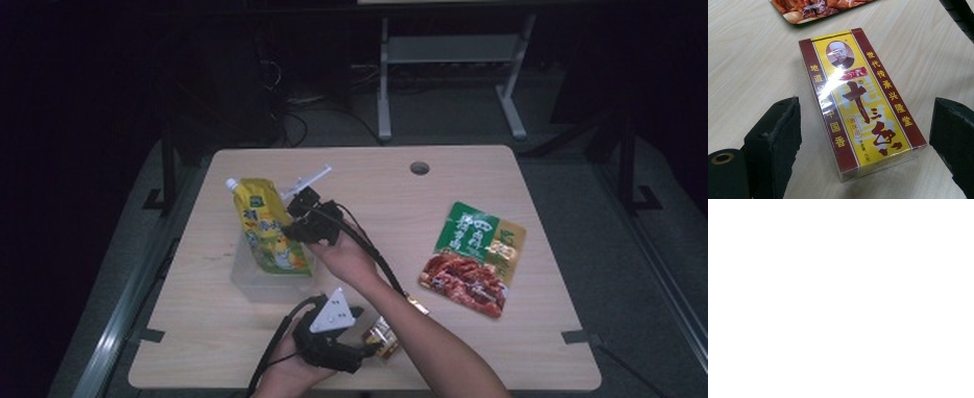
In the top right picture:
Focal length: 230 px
Using depth, how far is the point at (756, 111) from the point at (743, 7)? No need to be exact.
14 centimetres
In this picture, how far from the camera is the point at (802, 8)? No need to be exact.
25 centimetres
Length of the straight line joining the point at (881, 181) and the point at (778, 161)? No need to be exact.
10 centimetres
Estimate, in the real 3D scene, the distance from the point at (802, 8) to the point at (804, 45). No need to be exact.
7 centimetres
Where along the depth axis is the point at (881, 181), counting from the camera? No need to be exact.
15 centimetres
Can you tell if the point at (743, 7) is closer to the camera than the point at (756, 111)? Answer yes or no.
no
How much more distant than the point at (778, 161) is the point at (725, 140)? No need to be exact.
10 centimetres
Check whether the distance from the camera to the point at (804, 45) is below 30 centimetres. Answer yes or no.
yes
